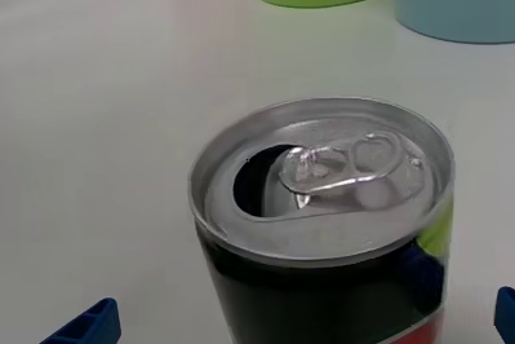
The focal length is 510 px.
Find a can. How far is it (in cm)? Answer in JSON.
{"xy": [328, 317], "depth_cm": 8.7}
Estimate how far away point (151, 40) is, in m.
0.45
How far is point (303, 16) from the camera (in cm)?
45.7
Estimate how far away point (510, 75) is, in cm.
32.9
